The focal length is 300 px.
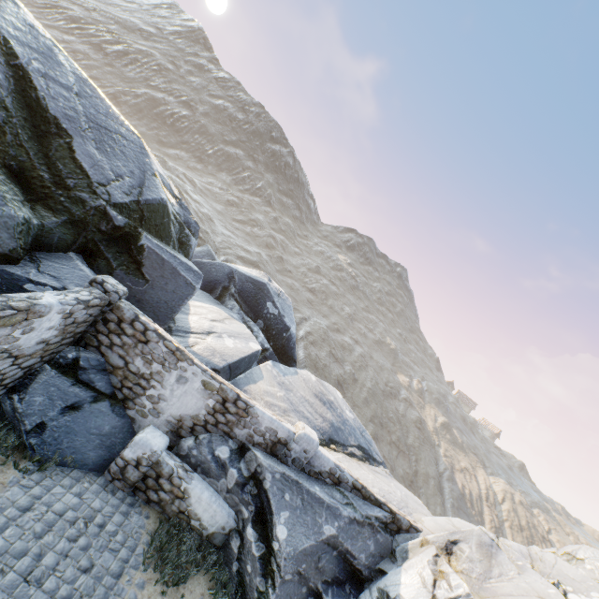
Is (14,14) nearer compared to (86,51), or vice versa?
(14,14)

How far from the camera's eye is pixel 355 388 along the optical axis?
39.2m

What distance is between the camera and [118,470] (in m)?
6.71

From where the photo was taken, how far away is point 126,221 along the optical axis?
8922mm

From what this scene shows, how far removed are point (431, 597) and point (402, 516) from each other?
2.04 m

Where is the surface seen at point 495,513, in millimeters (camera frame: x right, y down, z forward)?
(27395, 29879, 41844)

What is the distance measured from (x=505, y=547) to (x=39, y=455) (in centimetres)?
1187

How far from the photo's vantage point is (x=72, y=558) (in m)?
5.10

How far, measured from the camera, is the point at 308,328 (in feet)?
135

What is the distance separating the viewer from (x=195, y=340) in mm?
10453

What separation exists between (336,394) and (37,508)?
529 inches

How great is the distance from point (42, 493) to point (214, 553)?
12.4 feet

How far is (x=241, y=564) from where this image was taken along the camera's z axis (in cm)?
671

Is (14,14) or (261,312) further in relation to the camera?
(261,312)

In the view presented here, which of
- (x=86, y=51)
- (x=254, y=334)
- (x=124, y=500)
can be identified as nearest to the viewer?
(x=124, y=500)

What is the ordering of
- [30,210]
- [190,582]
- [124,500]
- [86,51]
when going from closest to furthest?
[190,582] → [124,500] → [30,210] → [86,51]

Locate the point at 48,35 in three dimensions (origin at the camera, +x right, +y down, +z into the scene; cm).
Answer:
(-759, -799, 905)

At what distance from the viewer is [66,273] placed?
25.8ft

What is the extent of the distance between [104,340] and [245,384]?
473 centimetres

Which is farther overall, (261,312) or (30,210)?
(261,312)

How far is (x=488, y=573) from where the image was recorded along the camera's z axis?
7438 mm

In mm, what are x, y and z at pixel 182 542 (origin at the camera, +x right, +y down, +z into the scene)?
(-2564, 5344, 6590)

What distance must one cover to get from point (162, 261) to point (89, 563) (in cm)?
726
